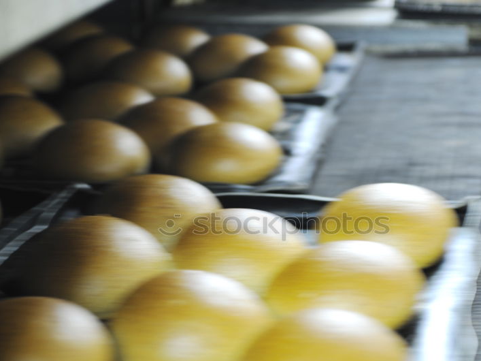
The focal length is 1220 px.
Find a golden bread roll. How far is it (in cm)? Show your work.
Location: (92, 262)
Edges: (20, 270), (169, 254)
Span in the image = sqrt((169 - 20)^2 + (270 - 254)^2) = 150 px
Actual span: about 10.7 cm
Distance = focal length * actual span / span in the image = 1220 * 10.7 / 150 = 87.0 cm
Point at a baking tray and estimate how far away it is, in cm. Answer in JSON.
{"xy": [285, 178], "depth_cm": 112.0}
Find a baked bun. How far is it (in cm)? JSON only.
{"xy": [32, 347], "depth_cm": 74.4}
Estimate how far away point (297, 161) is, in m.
1.17
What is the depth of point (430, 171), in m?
1.14
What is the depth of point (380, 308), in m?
0.81
